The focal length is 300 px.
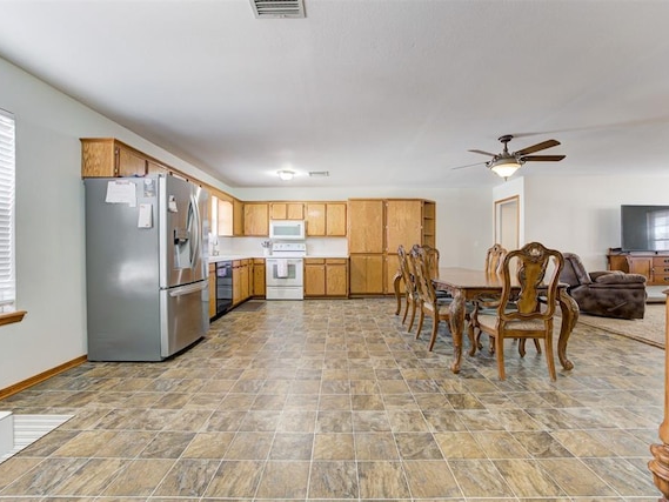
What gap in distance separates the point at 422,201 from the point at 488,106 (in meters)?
3.58

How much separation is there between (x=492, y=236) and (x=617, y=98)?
14.5 feet

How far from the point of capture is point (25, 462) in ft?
4.95

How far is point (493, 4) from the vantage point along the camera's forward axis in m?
1.63

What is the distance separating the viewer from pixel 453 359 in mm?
2864

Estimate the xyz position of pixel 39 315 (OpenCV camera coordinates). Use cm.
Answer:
(-230, 50, 236)

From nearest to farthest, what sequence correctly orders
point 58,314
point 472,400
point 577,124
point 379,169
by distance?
point 472,400 < point 58,314 < point 577,124 < point 379,169

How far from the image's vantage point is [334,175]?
18.3 feet

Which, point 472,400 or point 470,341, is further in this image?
point 470,341

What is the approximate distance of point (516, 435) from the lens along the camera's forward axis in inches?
67.7

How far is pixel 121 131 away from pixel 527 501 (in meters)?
4.36

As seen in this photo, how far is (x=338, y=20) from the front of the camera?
1.74 metres

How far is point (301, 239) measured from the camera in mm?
6527

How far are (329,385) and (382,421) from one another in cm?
59

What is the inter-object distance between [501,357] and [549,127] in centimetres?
259

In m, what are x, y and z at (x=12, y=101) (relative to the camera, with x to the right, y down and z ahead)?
(-2.32, -1.08, 2.18)

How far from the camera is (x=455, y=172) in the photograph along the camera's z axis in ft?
17.6

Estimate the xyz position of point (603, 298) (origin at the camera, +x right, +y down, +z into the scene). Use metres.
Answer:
(3.93, 0.69, 4.46)

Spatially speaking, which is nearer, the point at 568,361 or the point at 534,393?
the point at 534,393

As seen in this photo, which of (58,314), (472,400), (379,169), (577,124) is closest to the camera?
(472,400)

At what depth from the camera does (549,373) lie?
248cm

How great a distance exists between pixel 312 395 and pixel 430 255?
2166 mm

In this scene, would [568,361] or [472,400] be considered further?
[568,361]
